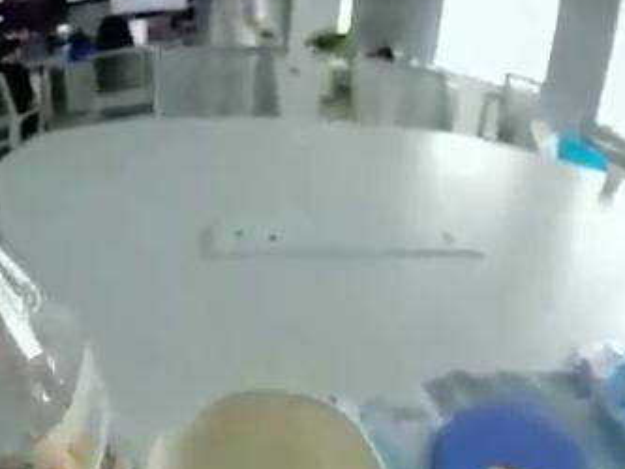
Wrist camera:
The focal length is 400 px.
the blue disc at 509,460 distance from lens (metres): 0.18
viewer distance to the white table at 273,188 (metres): 0.50
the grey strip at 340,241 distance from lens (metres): 0.40
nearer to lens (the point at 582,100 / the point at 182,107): point at 182,107
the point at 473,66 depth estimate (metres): 3.39
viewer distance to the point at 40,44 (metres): 2.39
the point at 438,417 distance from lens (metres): 0.20
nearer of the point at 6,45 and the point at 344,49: point at 6,45
